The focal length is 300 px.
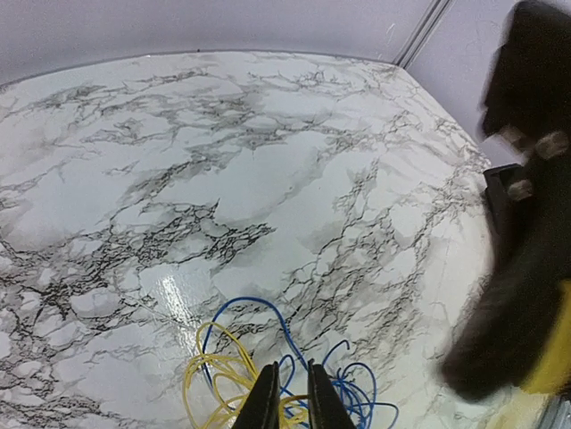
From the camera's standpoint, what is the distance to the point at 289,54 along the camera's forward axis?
1.595 feet

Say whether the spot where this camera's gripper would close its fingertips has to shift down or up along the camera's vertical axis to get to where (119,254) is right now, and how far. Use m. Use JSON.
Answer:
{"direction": "up", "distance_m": 0.027}

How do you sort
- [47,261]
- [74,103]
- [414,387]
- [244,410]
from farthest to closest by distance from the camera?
1. [74,103]
2. [414,387]
3. [47,261]
4. [244,410]

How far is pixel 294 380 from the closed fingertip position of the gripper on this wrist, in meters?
0.131

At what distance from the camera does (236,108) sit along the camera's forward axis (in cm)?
35.1

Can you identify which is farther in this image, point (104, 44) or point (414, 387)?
point (104, 44)

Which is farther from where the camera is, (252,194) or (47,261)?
(252,194)

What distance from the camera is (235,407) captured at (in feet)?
0.592

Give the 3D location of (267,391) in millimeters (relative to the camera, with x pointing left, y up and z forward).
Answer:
(7, -47, 73)

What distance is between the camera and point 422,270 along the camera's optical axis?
1.012 feet

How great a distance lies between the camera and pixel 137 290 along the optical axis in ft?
0.662

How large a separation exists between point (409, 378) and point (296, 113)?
0.339 metres

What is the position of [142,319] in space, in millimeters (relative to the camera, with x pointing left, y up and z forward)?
(107, -71, 192)

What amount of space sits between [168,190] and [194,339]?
13.3 centimetres

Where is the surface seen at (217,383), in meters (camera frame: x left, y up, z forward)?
(0.052, -0.114, 0.186)

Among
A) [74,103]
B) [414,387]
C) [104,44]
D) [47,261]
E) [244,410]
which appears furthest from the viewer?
[104,44]

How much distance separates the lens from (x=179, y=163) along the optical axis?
277 millimetres

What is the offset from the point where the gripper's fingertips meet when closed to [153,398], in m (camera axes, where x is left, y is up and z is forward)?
(0.094, -0.067, 0.072)

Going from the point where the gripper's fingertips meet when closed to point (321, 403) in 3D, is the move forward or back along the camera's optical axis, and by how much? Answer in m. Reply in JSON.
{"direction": "back", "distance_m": 0.026}

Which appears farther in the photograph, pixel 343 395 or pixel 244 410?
pixel 343 395

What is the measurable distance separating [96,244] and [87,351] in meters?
0.085

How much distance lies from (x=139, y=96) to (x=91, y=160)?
112 mm

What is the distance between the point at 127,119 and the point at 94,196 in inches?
4.20

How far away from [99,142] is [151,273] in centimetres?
15.5

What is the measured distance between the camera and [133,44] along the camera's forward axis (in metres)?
0.356

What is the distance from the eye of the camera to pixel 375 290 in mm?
274

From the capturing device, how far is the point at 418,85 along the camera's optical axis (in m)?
0.636
